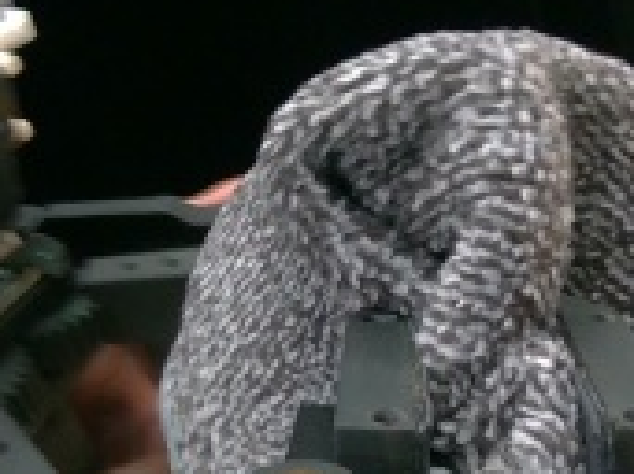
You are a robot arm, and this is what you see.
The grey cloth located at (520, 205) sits 8.6 cm from the camera.
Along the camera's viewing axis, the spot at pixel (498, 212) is 8.6 cm out.
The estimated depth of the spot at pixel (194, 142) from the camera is 112.7 cm.
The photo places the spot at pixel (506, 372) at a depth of 8.2 cm.
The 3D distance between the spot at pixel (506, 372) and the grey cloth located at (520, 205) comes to 1.8 cm.
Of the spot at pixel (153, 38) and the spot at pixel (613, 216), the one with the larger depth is the spot at pixel (153, 38).
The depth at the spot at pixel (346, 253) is 9.4 cm.
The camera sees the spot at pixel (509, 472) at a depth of 7.5 cm.
